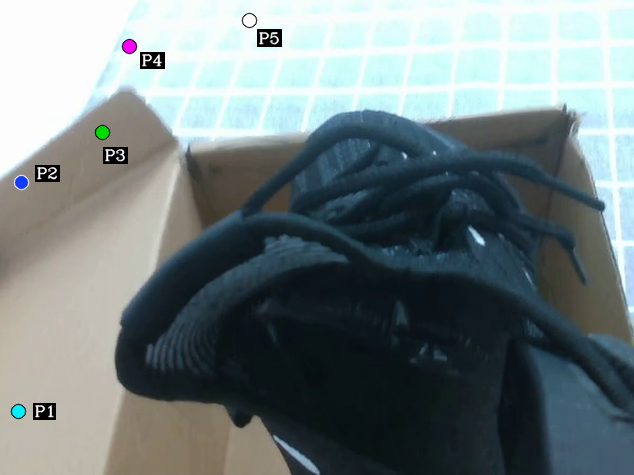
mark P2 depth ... 41.2 centimetres
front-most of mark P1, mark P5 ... mark P1
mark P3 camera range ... 37.1 centimetres
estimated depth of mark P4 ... 64.4 centimetres
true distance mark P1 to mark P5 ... 42.7 centimetres
